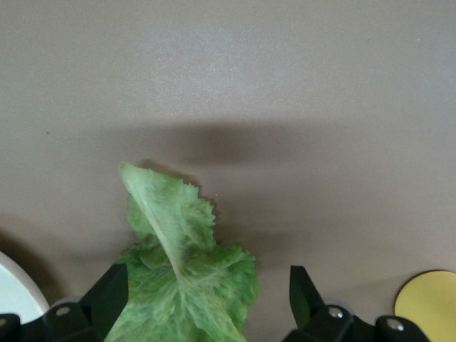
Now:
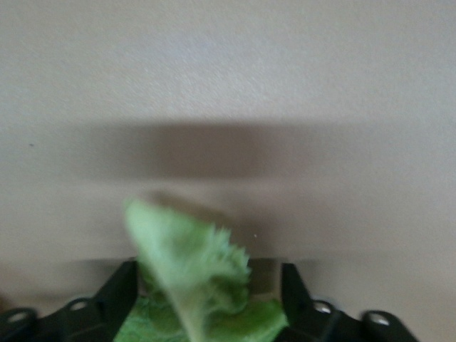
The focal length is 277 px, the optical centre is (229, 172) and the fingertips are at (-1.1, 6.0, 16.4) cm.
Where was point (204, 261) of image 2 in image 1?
[179, 207]
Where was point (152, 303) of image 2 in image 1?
[143, 247]
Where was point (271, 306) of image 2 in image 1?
[233, 247]
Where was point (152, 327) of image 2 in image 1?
[144, 264]
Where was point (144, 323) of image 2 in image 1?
[139, 264]
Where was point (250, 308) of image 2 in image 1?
[218, 249]
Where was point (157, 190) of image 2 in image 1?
[145, 160]
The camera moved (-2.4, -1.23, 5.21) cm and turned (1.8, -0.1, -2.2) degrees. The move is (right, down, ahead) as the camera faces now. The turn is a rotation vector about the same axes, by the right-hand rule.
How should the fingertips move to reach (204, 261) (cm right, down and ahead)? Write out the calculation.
Match in image 1: (179, 207)
Lens distortion: small
Corrected for the turn = (179, 207) rotated by (-1.8, 0.1, 2.2) degrees = (178, 214)
Parallax in y = 214 - 261 = -47 px
Pixels from centre = 214 - 172 = 42 px
Depth = (focal length × move down - pixels from centre × move ahead) / parallax = (277 × (-1.23) - 42 × 5.21) / (-47) = (-340.71 - 218.82) / (-47) = -559.53 / (-47) = 11.9 cm
Right of the camera = (x - centre x) × depth / focal length = (204 - 229) × 11.9 / 277 = -1.1 cm
Down from the camera = (y - centre y) × depth / focal length = (261 - 172) × 11.9 / 277 = 3.8 cm
From the fingertips = (right, down, depth) - fingertips = (-1.1, 3.8, 11.9) - (-1.1, 6.0, 16.4) = (0.0, -2.2, -4.5) cm
Is that point where the fingertips would close? no
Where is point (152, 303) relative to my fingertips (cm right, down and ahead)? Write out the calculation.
Match in image 1: (143, 247)
Lens distortion: small
Corrected for the turn = (143, 247) rotated by (-1.8, 0.1, 2.2) degrees = (140, 253)
Parallax in y = 253 - 303 = -50 px
Pixels from centre = 253 - 172 = 81 px
Depth = (focal length × move down - pixels from centre × move ahead) / parallax = (277 × (-1.23) - 81 × 5.21) / (-50) = (-340.71 - 422.01) / (-50) = -762.72 / (-50) = 15.3 cm
Right of the camera ≈ -4.3 cm
Down from the camera ≈ 7.4 cm
From the fingertips = (right, down, depth) - fingertips = (-4.3, 7.4, 15.3) - (-1.1, 6.0, 16.4) = (-3.2, 1.4, -1.1) cm
Is that point where the fingertips would close? maybe
